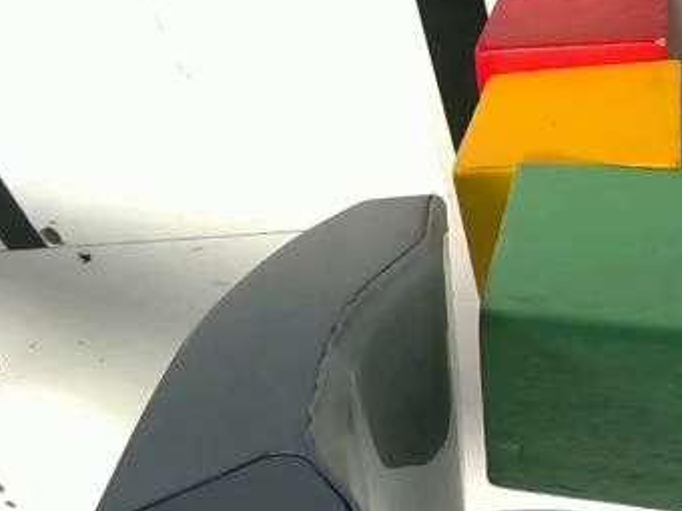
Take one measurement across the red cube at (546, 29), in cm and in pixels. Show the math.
True size ≈ 4.3 cm
Edge pixels: (477, 41), (669, 9)
Size in the image = √((669 - 477)² + (41 - 9)²) = 195 px
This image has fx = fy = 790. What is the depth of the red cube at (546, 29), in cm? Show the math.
Depth = focal length × true size / size in the image = 790 × 4.3 / 195 = 17.4 cm
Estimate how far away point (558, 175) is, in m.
0.125
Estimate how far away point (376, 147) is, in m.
0.237
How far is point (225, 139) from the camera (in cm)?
24.8
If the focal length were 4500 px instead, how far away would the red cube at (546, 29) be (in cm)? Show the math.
Depth = focal length × true size / size in the image = 4500 × 4.3 / 195 = 99.2 cm
